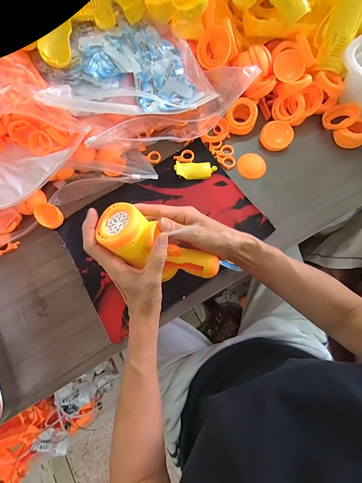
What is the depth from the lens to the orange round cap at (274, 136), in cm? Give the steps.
Edges: (259, 135), (294, 135)
Real size across the view ≈ 6.7 cm
Size in the image = 294 - 259 = 35 px
Focal length ≈ 230 px
Distance = focal length · real size / size in the image = 230 · 6.7 / 35 = 44.0 cm
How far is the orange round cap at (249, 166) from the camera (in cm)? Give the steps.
Edges: (236, 166), (266, 166)
Real size across the view ≈ 5.8 cm
Size in the image = 266 - 236 = 30 px
Distance = focal length · real size / size in the image = 230 · 5.8 / 30 = 44.5 cm
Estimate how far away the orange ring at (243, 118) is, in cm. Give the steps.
Edges: (241, 97), (241, 135)
Real size across the view ≈ 7.6 cm
Size in the image = 135 - 97 = 38 px
Distance = focal length · real size / size in the image = 230 · 7.6 / 38 = 46.0 cm
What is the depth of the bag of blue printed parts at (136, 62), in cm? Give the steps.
Edges: (35, 97), (213, 88)
Real size across the view ≈ 30.0 cm
Size in the image = √((213 - 35)² + (97 - 88)²) = 178 px
Distance = focal length · real size / size in the image = 230 · 30.0 / 178 = 38.8 cm
